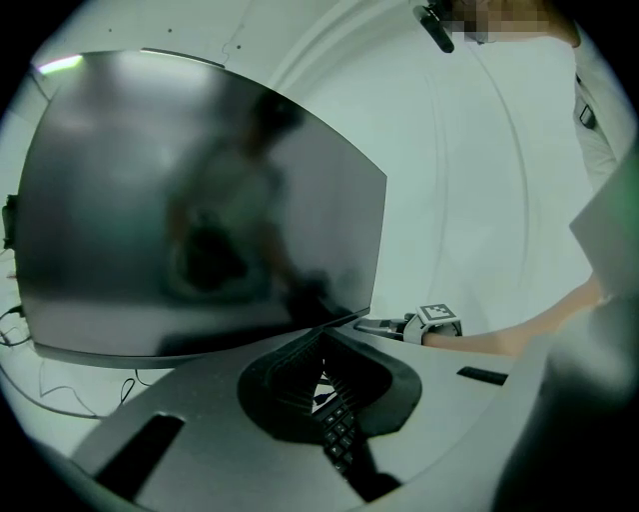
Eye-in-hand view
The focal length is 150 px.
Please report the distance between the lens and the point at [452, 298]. 378 mm
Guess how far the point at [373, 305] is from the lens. 600 mm
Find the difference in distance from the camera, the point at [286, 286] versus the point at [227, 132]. 78 mm
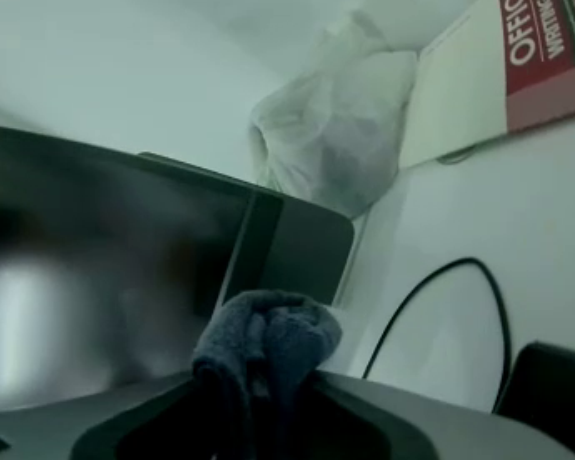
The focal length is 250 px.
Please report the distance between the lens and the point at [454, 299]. 130 mm
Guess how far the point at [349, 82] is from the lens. 242 mm
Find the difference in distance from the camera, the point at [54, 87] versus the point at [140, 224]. 531 mm
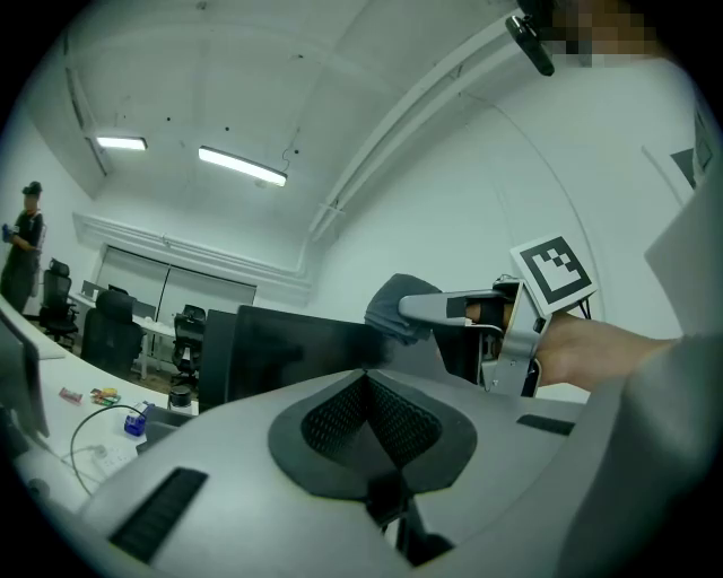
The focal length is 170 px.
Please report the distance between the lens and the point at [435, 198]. 1148 mm
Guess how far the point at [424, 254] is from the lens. 1144 mm
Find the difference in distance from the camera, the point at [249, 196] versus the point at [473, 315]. 2415 mm
